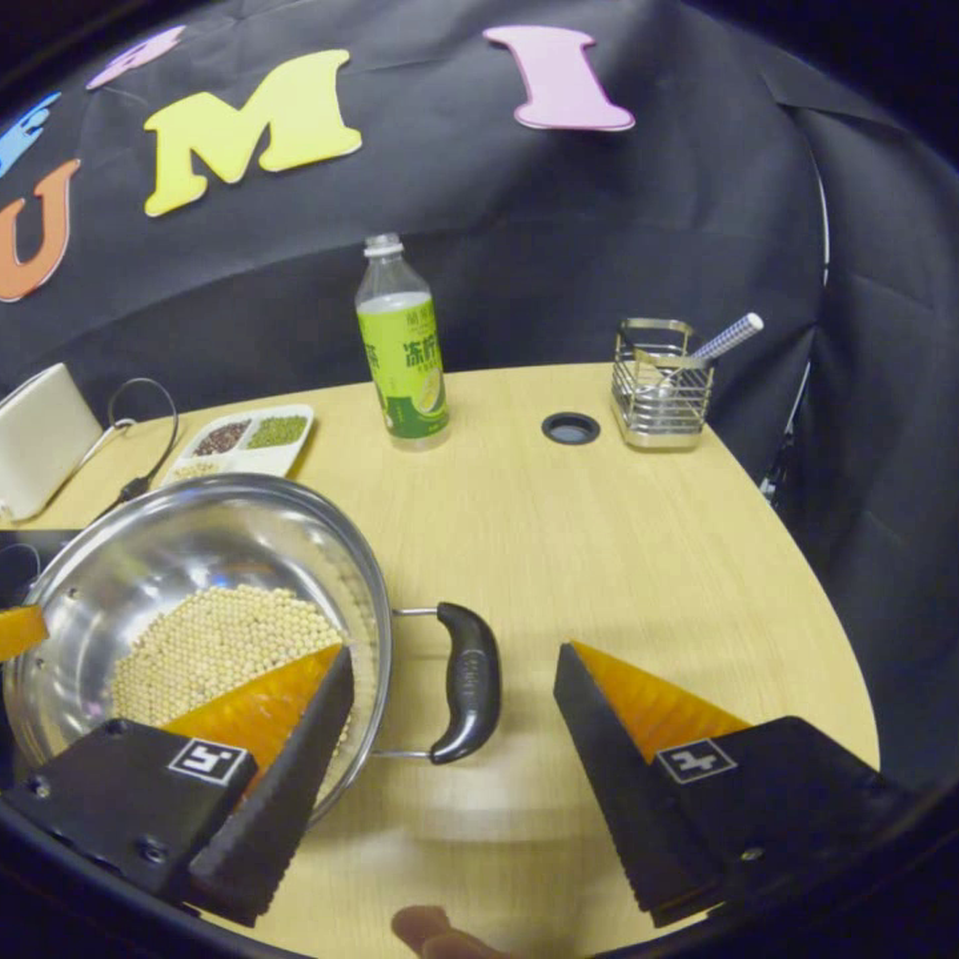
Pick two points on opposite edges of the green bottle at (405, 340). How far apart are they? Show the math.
Actual size ≈ 5.8 cm
Endpoints: (365, 347), (437, 336)
Apparent size = sqrt((437 - 365)^2 + (347 - 336)^2) = 73 px
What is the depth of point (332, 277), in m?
0.53
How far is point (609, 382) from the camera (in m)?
0.46
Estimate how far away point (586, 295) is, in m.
0.55
